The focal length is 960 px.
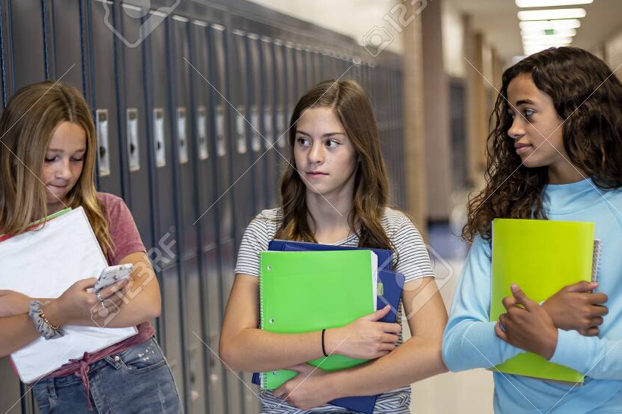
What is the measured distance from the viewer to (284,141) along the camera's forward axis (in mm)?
5361

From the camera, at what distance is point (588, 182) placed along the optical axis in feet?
6.11

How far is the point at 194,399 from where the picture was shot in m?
3.86

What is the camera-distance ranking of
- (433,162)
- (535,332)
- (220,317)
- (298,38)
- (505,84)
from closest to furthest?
(535,332)
(505,84)
(220,317)
(298,38)
(433,162)

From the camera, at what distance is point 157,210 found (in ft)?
11.3

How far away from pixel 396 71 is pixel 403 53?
835 millimetres

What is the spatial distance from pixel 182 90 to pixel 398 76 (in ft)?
23.9

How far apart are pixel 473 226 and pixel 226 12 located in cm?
272

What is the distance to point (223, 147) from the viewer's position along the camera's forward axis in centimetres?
440

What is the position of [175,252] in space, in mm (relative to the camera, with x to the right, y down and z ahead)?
(-523, 176, 3665)

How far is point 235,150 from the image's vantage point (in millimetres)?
4569

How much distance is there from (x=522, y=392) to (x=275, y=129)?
3615mm

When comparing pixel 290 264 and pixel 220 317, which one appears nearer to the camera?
pixel 290 264

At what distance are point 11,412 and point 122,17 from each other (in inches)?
56.0

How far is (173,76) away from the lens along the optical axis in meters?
3.70

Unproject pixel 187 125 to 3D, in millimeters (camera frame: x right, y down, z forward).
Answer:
(-503, -333, 3889)

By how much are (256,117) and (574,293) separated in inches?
131

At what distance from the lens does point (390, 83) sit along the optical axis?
10168 mm

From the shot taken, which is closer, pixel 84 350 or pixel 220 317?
pixel 84 350

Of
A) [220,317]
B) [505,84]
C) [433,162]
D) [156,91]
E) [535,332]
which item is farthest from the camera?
[433,162]

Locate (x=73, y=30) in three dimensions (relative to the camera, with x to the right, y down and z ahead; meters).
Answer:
(-0.70, -0.52, 2.83)

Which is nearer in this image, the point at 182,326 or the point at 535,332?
the point at 535,332

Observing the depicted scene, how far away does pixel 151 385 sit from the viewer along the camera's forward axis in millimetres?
2092
